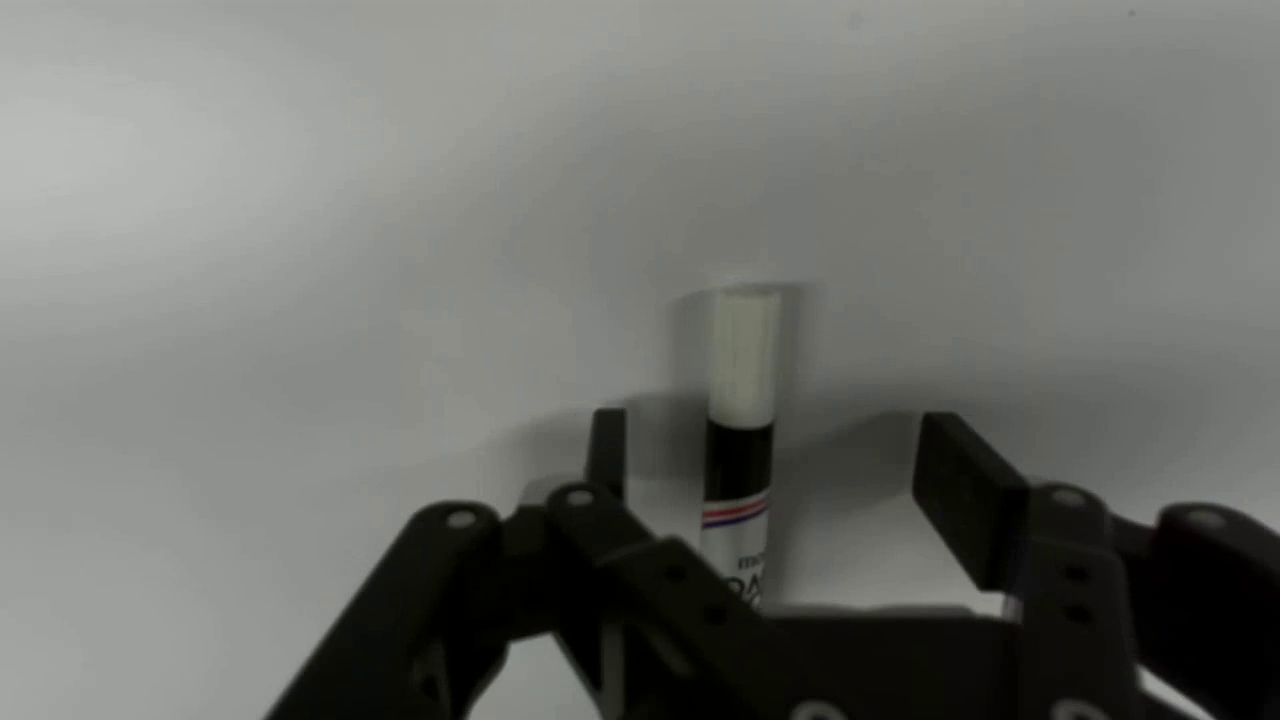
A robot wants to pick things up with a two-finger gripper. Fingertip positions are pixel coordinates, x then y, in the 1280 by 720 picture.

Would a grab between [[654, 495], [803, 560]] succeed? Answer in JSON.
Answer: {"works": true}

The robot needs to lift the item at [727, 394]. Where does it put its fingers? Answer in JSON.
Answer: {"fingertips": [[656, 439], [818, 441]]}

